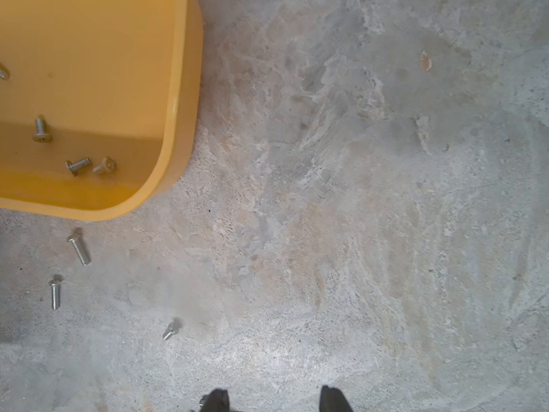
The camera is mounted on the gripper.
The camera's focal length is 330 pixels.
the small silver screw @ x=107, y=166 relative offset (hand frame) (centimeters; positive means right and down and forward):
[-12.4, -1.0, 16.7]
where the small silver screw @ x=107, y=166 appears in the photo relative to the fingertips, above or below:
above
